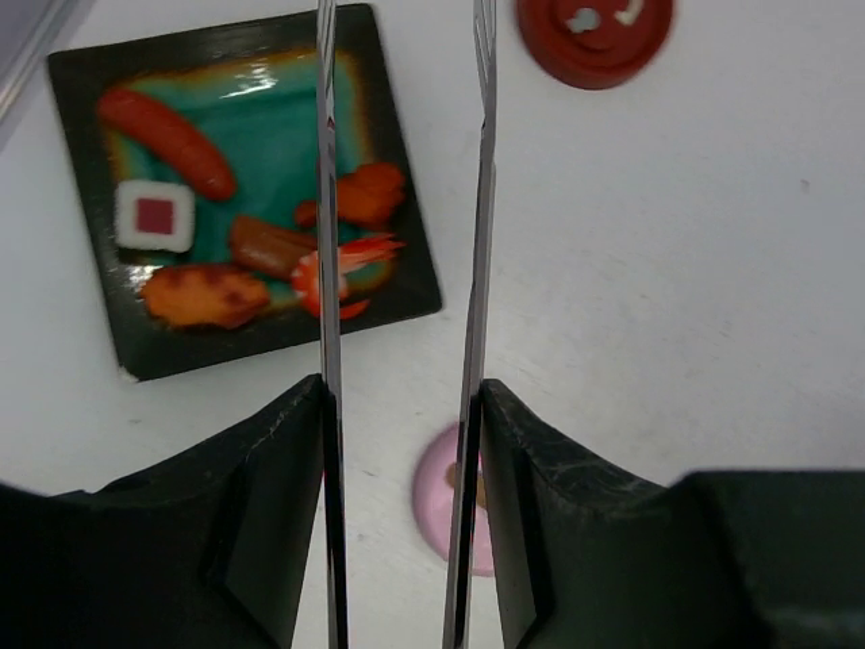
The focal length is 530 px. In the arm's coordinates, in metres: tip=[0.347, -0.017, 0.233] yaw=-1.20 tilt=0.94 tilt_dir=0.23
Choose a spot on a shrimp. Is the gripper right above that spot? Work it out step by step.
Shrimp: at (365, 250)
Where the gripper would land: (358, 367)
Offset right in the image ≈ 0.002 m
Offset up in the image ≈ 0.075 m
Image right, in the arm's axes = (cos(yaw), sin(yaw)) = (cos(-1.20), sin(-1.20)) = (0.362, -0.932)
Image up, in the arm's axes = (-sin(yaw), cos(yaw)) = (0.932, 0.362)
Move = offset right × image right + offset up × image up = 0.002 × (0.362, -0.932) + 0.075 × (0.932, 0.362) = (0.071, 0.025) m
Goal = tip + move = (0.347, -0.017) + (0.071, 0.025) = (0.418, 0.008) m
Length of the move = √(0.071² + 0.025²) = 0.075 m
Lined up (within 0.02 m)? 0.075 ≥ 0.02, so no
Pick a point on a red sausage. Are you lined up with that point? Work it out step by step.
Red sausage: at (142, 118)
Where the gripper would land: (358, 367)
Offset right in the image ≈ -0.134 m
Offset up in the image ≈ 0.153 m
Image right, in the arm's axes = (cos(yaw), sin(yaw)) = (cos(-1.20), sin(-1.20)) = (0.362, -0.932)
Image up, in the arm's axes = (-sin(yaw), cos(yaw)) = (0.932, 0.362)
Move = offset right × image right + offset up × image up = -0.134 × (0.362, -0.932) + 0.153 × (0.932, 0.362) = (0.094, 0.180) m
Goal = tip + move = (0.347, -0.017) + (0.094, 0.180) = (0.441, 0.163) m
Length of the move = √(0.094² + 0.180²) = 0.203 m
Lined up (within 0.02 m)? 0.203 ≥ 0.02, so no
